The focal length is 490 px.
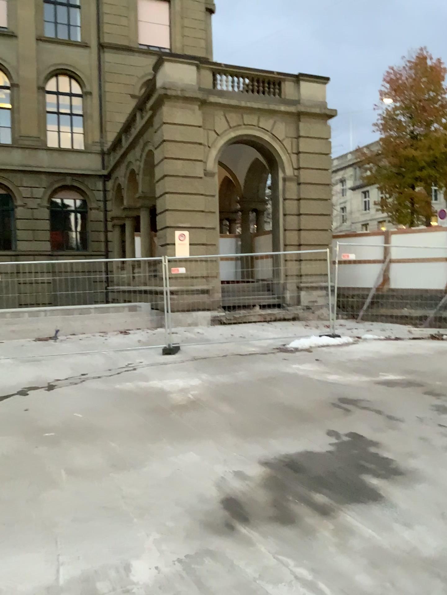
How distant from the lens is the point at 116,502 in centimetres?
338

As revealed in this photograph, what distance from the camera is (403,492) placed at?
3330mm

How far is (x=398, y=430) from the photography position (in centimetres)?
459

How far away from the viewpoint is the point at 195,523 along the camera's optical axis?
3.04m

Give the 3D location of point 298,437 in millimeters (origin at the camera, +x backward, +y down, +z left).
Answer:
(-4539, 1341, -692)

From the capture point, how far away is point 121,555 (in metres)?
2.72

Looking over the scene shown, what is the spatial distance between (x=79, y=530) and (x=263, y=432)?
2109 mm

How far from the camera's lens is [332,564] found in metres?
2.56

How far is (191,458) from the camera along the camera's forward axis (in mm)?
4133

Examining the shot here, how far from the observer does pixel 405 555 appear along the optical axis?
8.57ft

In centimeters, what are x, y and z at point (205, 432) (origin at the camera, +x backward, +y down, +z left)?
(-477, 137, 17)

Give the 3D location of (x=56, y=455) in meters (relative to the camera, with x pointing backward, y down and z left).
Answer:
(-4.30, 1.43, 1.45)

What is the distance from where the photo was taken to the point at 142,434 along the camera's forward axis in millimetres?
4770

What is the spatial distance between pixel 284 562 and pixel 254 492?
0.83m
